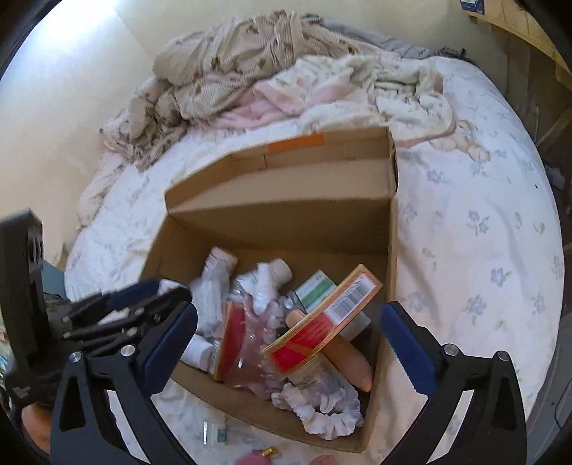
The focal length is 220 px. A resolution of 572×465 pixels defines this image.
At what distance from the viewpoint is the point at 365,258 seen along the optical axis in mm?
240

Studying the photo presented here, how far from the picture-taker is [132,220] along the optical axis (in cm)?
57.3

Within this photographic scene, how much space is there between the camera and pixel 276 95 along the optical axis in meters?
0.44

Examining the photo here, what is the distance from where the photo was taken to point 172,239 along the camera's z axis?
0.921ft

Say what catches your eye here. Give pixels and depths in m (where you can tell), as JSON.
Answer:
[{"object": "small packet", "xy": [214, 430]}, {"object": "red carton", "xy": [321, 321], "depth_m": 0.127}, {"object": "cardboard box", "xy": [271, 228], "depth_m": 0.243}, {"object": "bed", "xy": [475, 228], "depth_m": 0.185}]

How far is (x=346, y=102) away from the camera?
325 millimetres

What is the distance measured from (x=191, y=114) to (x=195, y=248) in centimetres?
57.6

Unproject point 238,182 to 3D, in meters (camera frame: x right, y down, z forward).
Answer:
(-0.074, -0.084, 0.325)

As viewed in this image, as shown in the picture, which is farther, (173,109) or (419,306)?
(173,109)

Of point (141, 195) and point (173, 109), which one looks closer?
point (141, 195)

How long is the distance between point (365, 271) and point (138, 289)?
198 mm

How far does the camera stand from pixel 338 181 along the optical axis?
0.688ft

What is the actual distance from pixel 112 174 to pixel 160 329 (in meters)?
1.45

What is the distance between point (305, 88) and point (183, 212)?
1.282 feet

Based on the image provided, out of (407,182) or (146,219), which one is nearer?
(407,182)

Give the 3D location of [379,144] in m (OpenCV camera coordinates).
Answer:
(0.135, -0.136, 0.280)

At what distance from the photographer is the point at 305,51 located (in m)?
0.45

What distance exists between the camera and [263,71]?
1.572 feet
